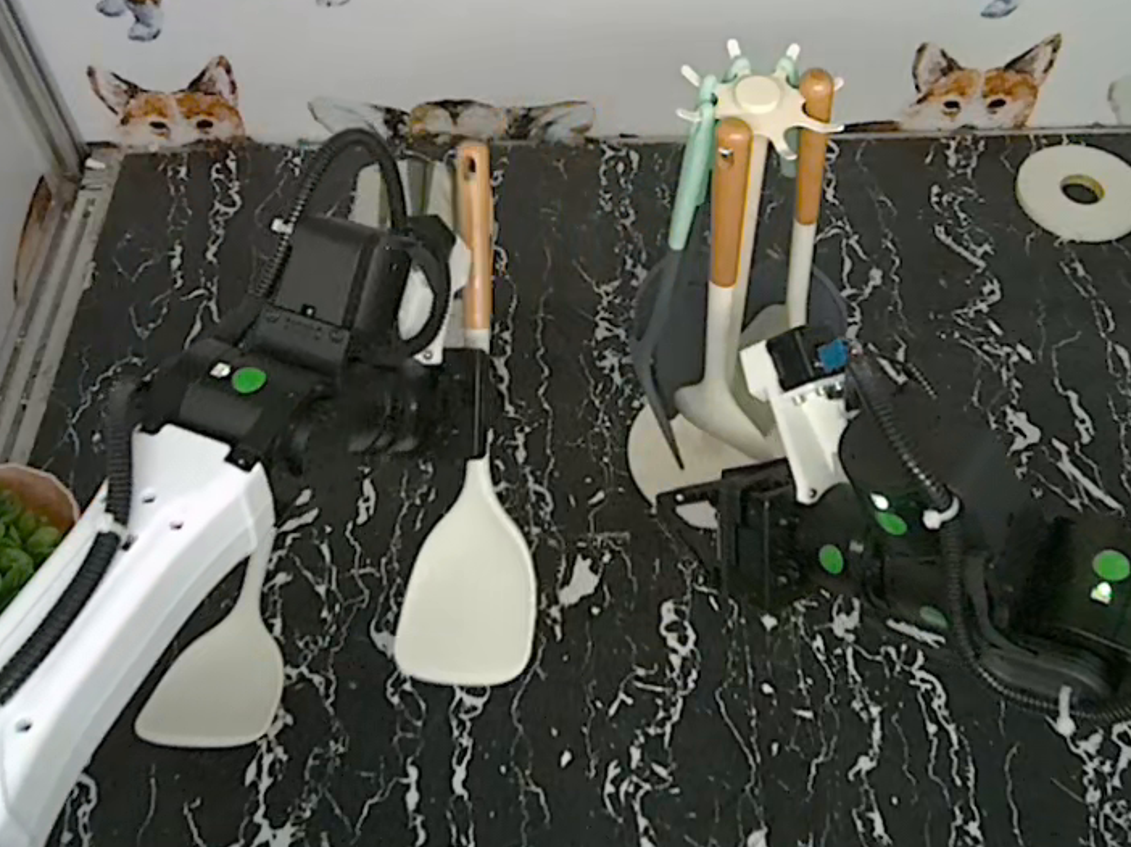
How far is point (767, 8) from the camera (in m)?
1.161
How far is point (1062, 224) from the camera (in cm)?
116.7
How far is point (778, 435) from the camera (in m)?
0.651
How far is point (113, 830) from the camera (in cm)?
81.9
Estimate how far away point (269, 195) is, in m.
1.207
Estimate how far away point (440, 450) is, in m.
0.706
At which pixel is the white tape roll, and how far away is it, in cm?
(1120, 208), 118.0 cm
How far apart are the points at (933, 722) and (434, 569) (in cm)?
38.1
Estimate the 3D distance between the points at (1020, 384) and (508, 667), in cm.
54.2
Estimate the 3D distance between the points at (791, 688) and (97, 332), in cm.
67.9
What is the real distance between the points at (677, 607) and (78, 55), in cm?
77.2
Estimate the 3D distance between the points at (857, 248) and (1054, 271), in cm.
18.3
